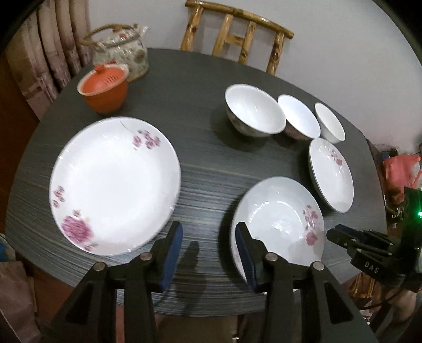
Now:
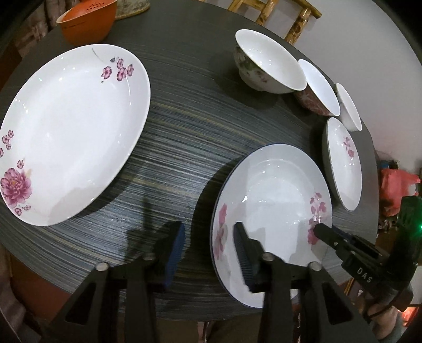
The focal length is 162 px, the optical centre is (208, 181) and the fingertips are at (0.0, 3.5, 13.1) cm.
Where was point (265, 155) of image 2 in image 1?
[262, 187]
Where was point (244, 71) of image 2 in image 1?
[237, 125]
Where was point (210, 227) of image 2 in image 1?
[229, 241]
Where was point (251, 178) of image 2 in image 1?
[254, 205]
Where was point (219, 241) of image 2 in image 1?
[236, 249]
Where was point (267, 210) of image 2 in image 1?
[269, 226]
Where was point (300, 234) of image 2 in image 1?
[299, 240]
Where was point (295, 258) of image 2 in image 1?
[297, 260]
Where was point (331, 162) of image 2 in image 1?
[316, 179]
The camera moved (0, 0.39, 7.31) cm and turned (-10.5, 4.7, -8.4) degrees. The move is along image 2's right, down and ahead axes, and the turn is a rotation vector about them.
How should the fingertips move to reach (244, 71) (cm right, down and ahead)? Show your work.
Same point in image 1: (237, 125)
Lens distortion: too large to triangulate
Depth ~ 15.1 cm
Right of the camera ~ 4.2 cm
Down from the camera ~ -12.7 cm
Offset = (right, down, depth) - fingertips = (4.2, -12.7, 15.1) - (0.0, 3.5, 13.1) = (4.2, -16.2, 2.0) cm
If I closed now, would that point be between the fingertips? no
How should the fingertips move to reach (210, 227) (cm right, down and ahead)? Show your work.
Same point in image 1: (229, 241)
Lens distortion: too large to triangulate
Depth ~ 11.0 cm
Right of the camera = (x - centre x) * depth / focal length = (210 - 208) * 11.0 / 162 = 0.1 cm
Down from the camera = (y - centre y) * depth / focal length = (227 - 181) * 11.0 / 162 = 3.1 cm
Offset = (right, down, depth) - fingertips = (0.1, 3.1, 11.0) - (0.0, 3.5, 13.1) = (0.1, -0.4, -2.1) cm
If I closed now, would that point be between the fingertips? yes
